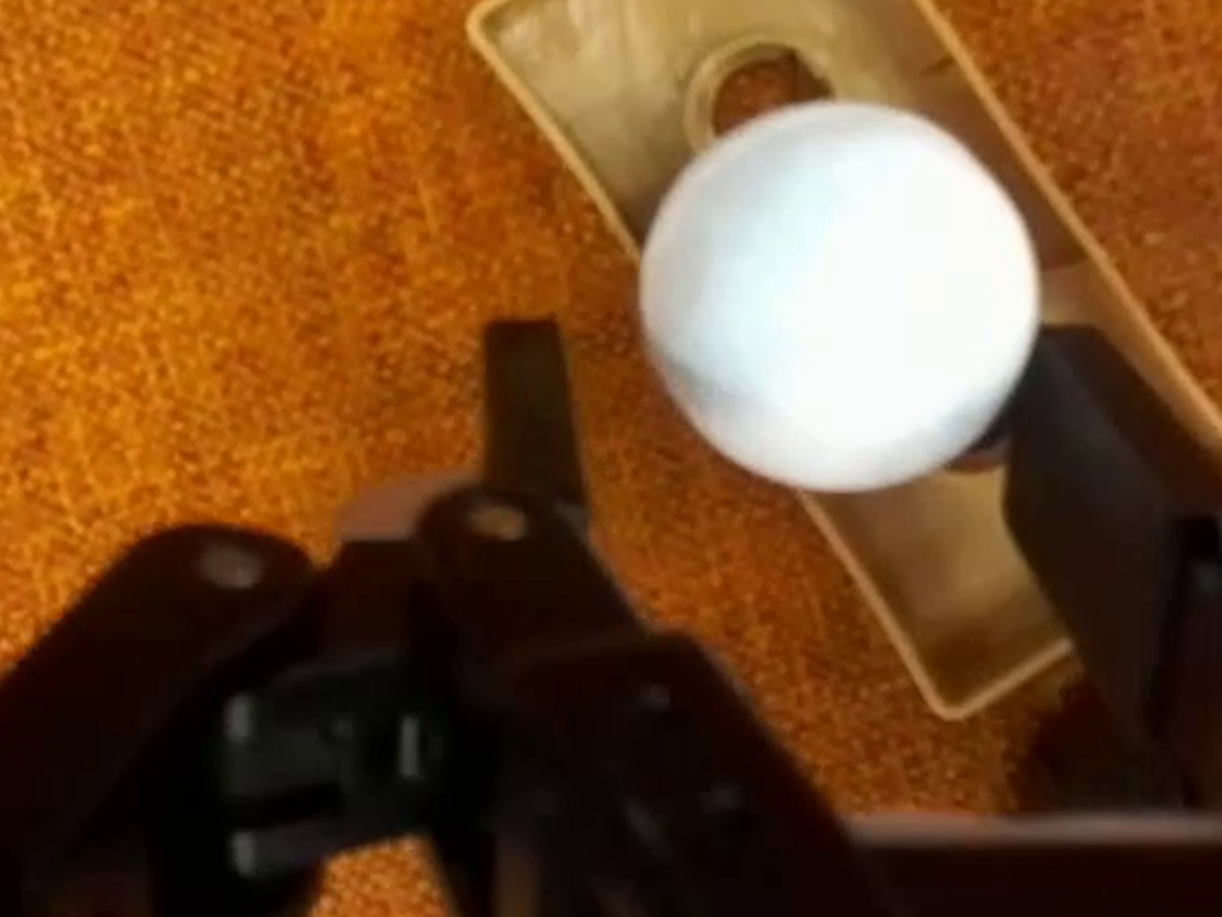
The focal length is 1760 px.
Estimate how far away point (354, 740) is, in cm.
11.7
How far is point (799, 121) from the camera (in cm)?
16.4
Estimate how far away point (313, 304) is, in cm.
19.8
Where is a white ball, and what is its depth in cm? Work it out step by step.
Location: (843, 277)
Edges: (641, 296), (1037, 296)
Apparent size = 1037 − 641 = 396 px
Physical size ≈ 3.6 cm
Depth = focal length × physical size / apparent size = 1760 × 3.6 / 396 = 16.0 cm
